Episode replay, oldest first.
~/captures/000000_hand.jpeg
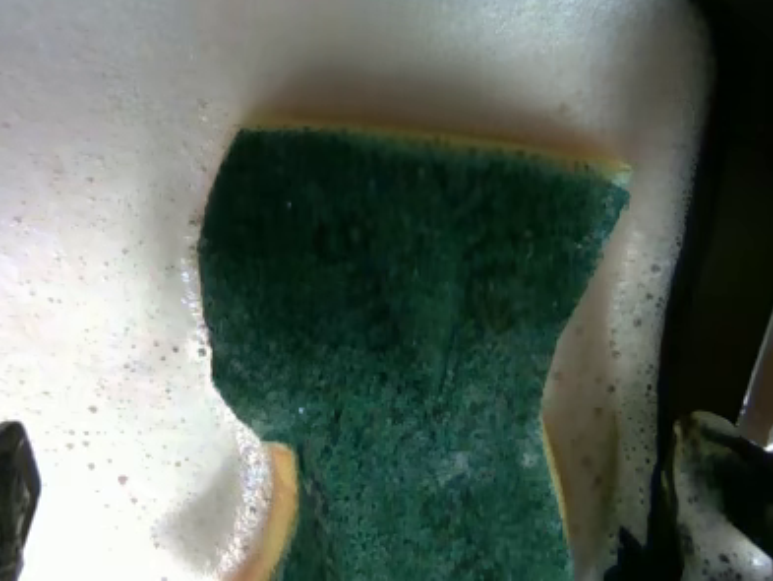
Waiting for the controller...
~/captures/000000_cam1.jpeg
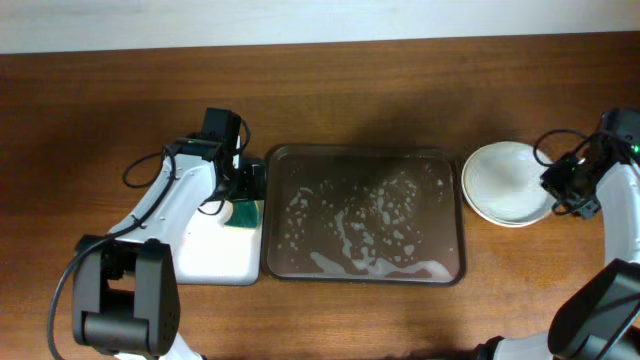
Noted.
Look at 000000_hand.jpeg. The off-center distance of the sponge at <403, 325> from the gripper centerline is 9 mm right.
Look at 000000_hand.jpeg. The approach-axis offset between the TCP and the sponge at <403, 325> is 26 mm.
